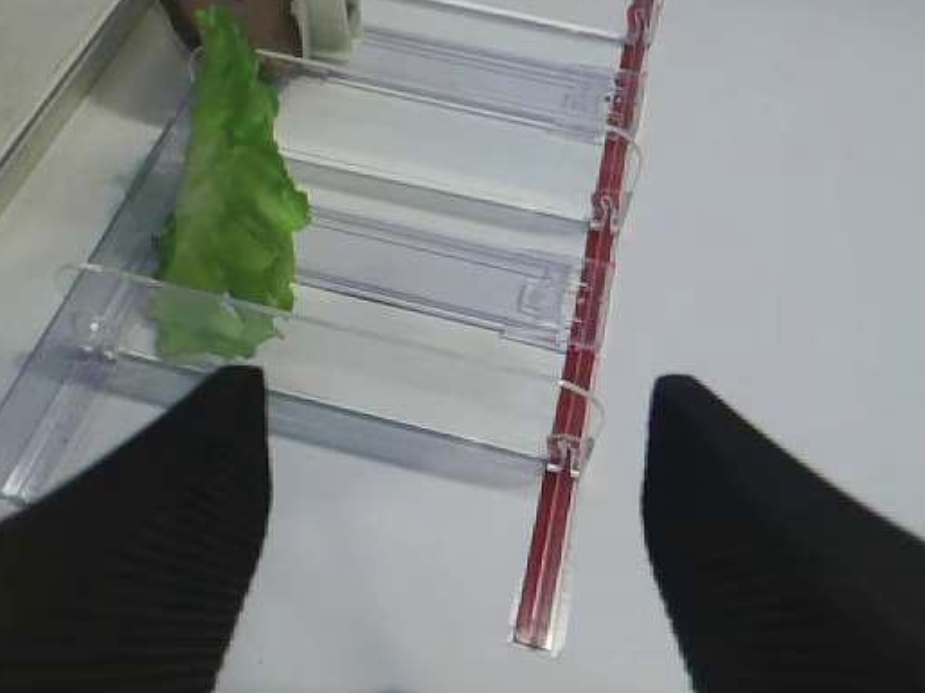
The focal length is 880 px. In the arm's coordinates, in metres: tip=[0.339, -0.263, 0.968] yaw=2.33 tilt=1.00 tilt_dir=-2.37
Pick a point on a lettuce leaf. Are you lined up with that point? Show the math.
Lettuce leaf: at (238, 215)
Spot straight below the gripper: (465, 654)
Error right in the image ≈ -0.070 m
Error up in the image ≈ 0.111 m
Image right, in the arm's axes = (cos(yaw), sin(yaw)) = (cos(2.33), sin(2.33)) = (-0.688, 0.725)
Image up, in the arm's axes = (-sin(yaw), cos(yaw)) = (-0.725, -0.688)
Move = error right · image right + error up · image up = -0.070 · (-0.688, 0.725) + 0.111 · (-0.725, -0.688) = (-0.032, -0.127) m
Goal = tip + move = (0.339, -0.263) + (-0.032, -0.127) = (0.307, -0.390) m
Distance to move = √((-0.032)² + (-0.127)²) = 0.131 m
Lined up (within 0.02 m)? 0.131 ≥ 0.02, so no
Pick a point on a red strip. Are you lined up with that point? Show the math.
Red strip: at (558, 486)
Spot straight below the gripper: (465, 654)
Error right in the image ≈ 0.031 m
Error up in the image ≈ 0.052 m
Image right, in the arm's axes = (cos(yaw), sin(yaw)) = (cos(2.33), sin(2.33)) = (-0.688, 0.725)
Image up, in the arm's axes = (-sin(yaw), cos(yaw)) = (-0.725, -0.688)
Move = error right · image right + error up · image up = 0.031 · (-0.688, 0.725) + 0.052 · (-0.725, -0.688) = (-0.059, -0.013) m
Goal = tip + move = (0.339, -0.263) + (-0.059, -0.013) = (0.280, -0.276) m
Distance to move = √((-0.059)² + (-0.013)²) = 0.060 m
Lined up (within 0.02 m)? 0.060 ≥ 0.02, so no
